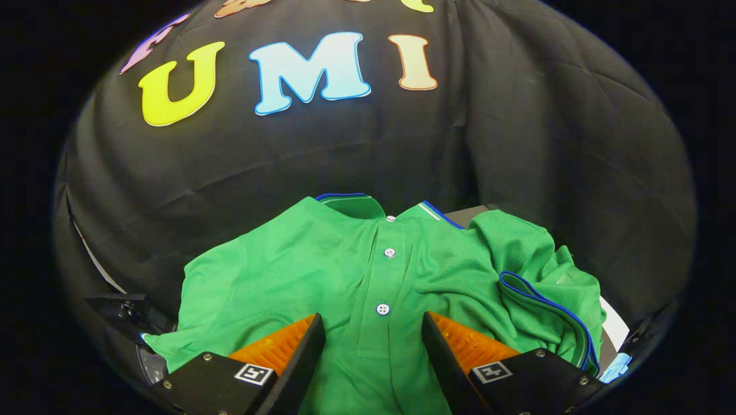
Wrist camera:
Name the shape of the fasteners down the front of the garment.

Small and round

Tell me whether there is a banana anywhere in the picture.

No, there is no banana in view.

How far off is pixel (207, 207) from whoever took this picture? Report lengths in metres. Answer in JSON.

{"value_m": 0.593}

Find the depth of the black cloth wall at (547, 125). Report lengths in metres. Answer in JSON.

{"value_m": 0.477}

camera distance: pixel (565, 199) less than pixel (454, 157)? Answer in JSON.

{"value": true}

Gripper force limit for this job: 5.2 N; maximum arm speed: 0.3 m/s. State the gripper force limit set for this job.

The gripper force limit is 5.2 N.

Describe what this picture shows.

A green polo shirt with blue-trimmed edges lies in front of two black and orange gripper fingers, with a black cloth behind it carrying colourful letters, including U, M and I.

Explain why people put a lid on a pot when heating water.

A lid keeps heat and steam in, so the water boils sooner.

